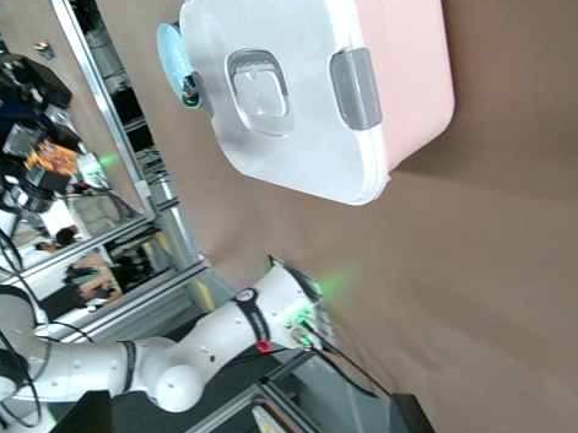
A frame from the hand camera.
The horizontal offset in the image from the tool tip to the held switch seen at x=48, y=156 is 8.3 inches to the left.
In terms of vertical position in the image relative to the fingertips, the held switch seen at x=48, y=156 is further up.
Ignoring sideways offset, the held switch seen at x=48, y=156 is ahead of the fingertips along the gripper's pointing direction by 11.7 inches.
